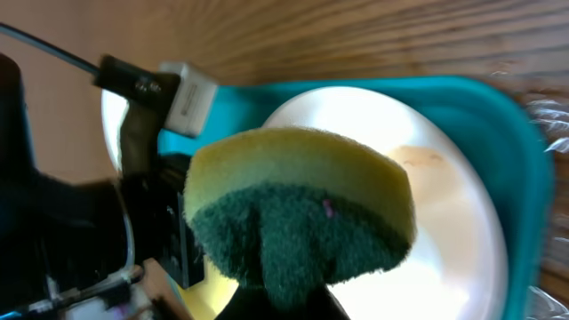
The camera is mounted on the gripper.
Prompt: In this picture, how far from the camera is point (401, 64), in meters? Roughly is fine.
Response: 0.17 meters

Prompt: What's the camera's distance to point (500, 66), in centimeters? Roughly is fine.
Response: 14 centimeters

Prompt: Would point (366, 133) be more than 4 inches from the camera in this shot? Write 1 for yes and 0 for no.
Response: 1

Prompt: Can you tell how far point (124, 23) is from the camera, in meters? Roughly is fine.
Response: 0.48 meters

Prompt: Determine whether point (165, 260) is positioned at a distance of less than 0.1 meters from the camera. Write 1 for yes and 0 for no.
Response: 0

